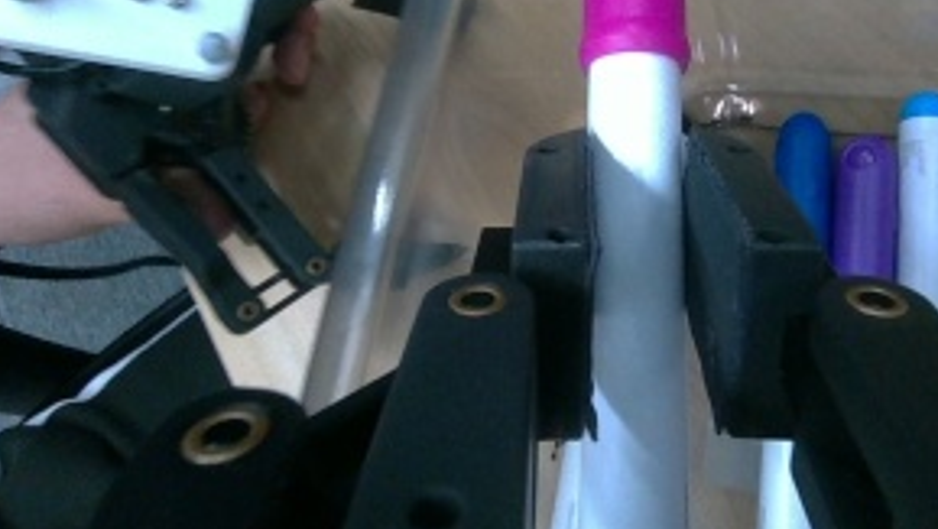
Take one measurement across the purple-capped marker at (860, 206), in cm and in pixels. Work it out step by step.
Physical size ~ 1.6 cm
Opposite edges: (837, 205), (895, 208)
Apparent size = sqrt((895 - 837)**2 + (208 - 205)**2) = 58 px
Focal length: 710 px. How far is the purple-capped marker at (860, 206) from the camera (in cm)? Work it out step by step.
Depth = focal length * physical size / apparent size = 710 * 1.6 / 58 = 19.6 cm
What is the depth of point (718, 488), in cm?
20.4
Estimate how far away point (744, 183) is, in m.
0.087
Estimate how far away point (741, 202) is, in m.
0.082
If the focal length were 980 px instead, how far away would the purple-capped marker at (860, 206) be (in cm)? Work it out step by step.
Depth = focal length * physical size / apparent size = 980 * 1.6 / 58 = 27.0 cm
